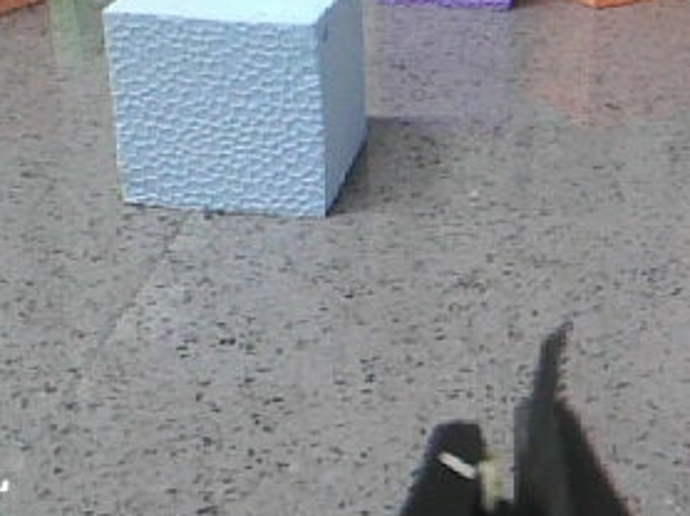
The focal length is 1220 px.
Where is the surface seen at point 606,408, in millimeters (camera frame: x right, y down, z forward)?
(58, 34, 271)

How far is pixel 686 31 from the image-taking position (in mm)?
492

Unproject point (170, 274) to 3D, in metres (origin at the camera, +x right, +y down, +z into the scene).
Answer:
(-0.046, 0.004, 0.332)

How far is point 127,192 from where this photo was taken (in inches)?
14.49

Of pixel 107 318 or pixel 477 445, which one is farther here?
pixel 107 318

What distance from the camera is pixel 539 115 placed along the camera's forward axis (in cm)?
41.8

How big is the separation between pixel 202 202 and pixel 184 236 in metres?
0.02

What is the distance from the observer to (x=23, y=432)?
0.28m

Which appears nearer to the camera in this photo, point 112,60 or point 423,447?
point 423,447

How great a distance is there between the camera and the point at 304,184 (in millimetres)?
354

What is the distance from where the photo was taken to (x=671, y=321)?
30.1 cm

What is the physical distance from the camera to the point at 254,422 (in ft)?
0.90

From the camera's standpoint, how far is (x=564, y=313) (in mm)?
306

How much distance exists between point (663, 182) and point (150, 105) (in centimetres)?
15.5

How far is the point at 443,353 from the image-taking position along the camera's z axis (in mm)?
293

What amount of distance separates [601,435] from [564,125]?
6.76 inches

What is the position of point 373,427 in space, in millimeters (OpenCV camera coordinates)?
(6, 37, 269)

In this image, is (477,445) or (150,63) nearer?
(477,445)

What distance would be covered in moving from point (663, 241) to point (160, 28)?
0.15 meters

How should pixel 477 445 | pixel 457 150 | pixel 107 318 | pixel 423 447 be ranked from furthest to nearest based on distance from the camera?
1. pixel 457 150
2. pixel 107 318
3. pixel 423 447
4. pixel 477 445

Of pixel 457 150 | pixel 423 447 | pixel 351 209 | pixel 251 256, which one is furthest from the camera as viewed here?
pixel 457 150

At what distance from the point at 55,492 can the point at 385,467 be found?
2.59 inches

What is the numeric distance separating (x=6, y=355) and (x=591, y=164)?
0.604 ft
